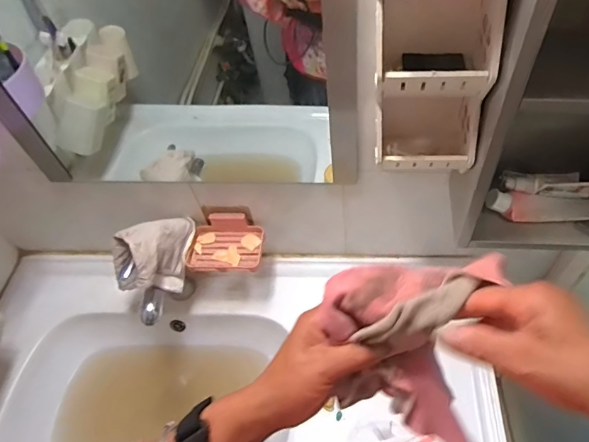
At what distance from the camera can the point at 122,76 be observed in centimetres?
105.7

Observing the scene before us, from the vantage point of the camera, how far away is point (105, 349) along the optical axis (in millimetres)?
843

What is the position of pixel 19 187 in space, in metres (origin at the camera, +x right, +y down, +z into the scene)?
(-0.427, -0.053, 0.761)

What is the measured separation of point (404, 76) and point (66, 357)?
0.746 m

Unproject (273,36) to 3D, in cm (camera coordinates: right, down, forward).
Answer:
(-4.5, -45.8, 110.3)

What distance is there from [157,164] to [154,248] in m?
0.166

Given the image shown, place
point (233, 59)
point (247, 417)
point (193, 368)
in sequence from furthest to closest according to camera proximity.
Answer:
point (233, 59)
point (193, 368)
point (247, 417)

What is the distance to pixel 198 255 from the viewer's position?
802 mm

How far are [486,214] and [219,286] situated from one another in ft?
1.751

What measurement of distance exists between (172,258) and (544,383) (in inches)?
24.84

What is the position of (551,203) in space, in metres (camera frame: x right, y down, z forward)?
(0.375, -0.026, 0.598)

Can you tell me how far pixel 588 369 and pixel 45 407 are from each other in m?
0.843

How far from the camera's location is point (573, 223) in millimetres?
579

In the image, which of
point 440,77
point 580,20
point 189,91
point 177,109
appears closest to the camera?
point 440,77

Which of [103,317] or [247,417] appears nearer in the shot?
[247,417]

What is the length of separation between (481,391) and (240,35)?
184.2cm

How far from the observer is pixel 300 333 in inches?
14.06

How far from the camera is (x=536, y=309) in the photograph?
0.839 ft

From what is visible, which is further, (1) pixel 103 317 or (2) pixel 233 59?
(2) pixel 233 59

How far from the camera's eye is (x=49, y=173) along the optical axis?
73.1 cm

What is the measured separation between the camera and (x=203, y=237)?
80.8 cm

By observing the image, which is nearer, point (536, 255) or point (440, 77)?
point (440, 77)

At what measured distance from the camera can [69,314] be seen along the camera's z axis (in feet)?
2.830
